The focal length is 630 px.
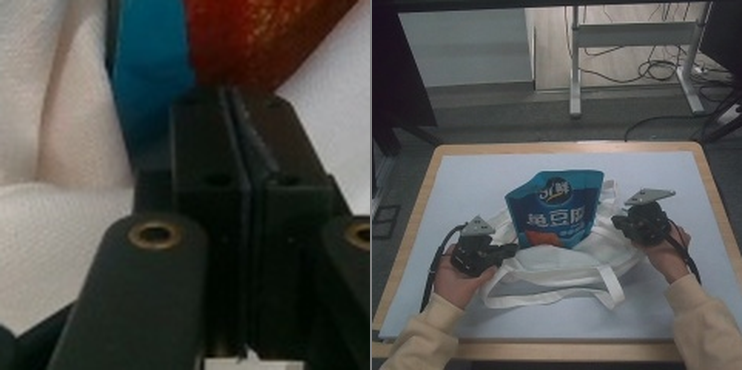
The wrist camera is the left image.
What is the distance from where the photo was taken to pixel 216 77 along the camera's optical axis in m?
0.15

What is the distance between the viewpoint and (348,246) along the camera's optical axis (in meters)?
0.08

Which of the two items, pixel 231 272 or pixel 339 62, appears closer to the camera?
pixel 231 272

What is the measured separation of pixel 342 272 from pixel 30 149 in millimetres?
94

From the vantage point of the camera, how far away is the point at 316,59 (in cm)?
15.1

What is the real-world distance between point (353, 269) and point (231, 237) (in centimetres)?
1.9

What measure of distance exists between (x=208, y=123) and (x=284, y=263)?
0.097ft

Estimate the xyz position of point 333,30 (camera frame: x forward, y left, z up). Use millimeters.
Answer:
(156, -37, 39)

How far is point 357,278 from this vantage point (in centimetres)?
7.1

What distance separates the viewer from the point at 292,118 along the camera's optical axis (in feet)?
0.34

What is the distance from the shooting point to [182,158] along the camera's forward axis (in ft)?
0.31

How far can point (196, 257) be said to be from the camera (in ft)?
0.24

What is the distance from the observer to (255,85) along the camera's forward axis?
0.543ft

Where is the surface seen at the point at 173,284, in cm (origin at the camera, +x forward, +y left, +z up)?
(7.0, 0.1, -1.1)

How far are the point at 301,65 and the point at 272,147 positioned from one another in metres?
0.08

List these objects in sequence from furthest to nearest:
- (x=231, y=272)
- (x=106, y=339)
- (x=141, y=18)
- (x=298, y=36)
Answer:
(x=298, y=36) → (x=141, y=18) → (x=231, y=272) → (x=106, y=339)

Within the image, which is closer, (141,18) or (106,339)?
(106,339)

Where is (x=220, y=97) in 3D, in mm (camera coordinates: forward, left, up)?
(121, -7, 17)

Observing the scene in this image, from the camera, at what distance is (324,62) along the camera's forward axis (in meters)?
0.15

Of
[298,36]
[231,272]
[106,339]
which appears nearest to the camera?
[106,339]

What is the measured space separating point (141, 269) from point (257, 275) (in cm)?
2.3
